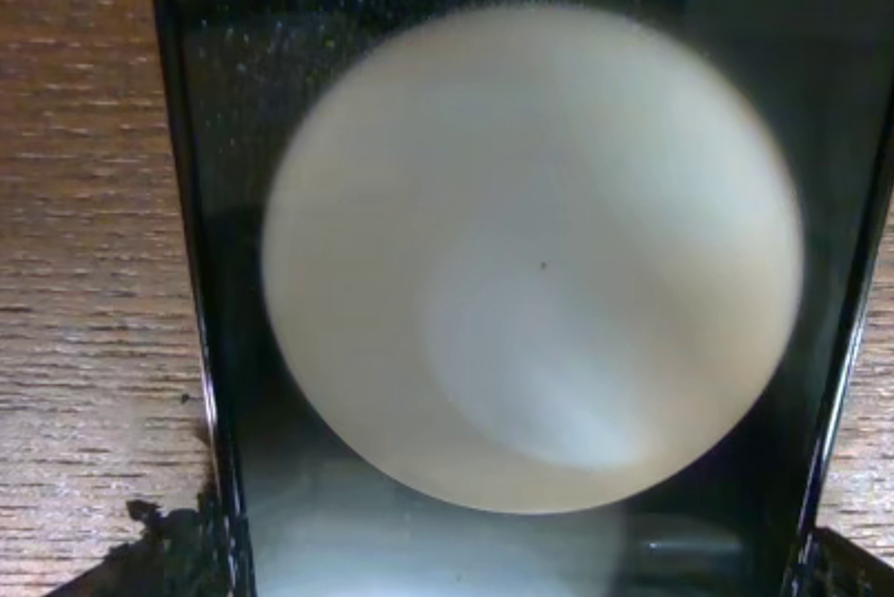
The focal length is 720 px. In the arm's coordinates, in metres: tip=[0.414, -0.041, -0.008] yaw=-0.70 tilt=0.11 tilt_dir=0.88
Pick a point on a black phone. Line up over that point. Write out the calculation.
Black phone: pixel (413, 593)
Going straight down, the gripper lands at: (513, 558)
Offset right in the picture ≈ -0.013 m
Offset up in the picture ≈ -0.006 m
Picture right, in the arm's axes = (cos(yaw), sin(yaw)) = (cos(-0.70), sin(-0.70)) = (0.765, -0.644)
Picture up, in the arm's axes = (-sin(yaw), cos(yaw)) = (0.644, 0.765)
Move = offset right × picture right + offset up × picture up = -0.013 × (0.765, -0.644) + (-0.006) × (0.644, 0.765) = (-0.014, 0.004) m
Target = tip + move = (0.414, -0.041) + (-0.014, 0.004) = (0.400, -0.037) m
Distance to move = √((-0.014)² + 0.004²) = 0.015 m
Lined up already (within 0.02 m)? 0.015 < 0.02, so yes
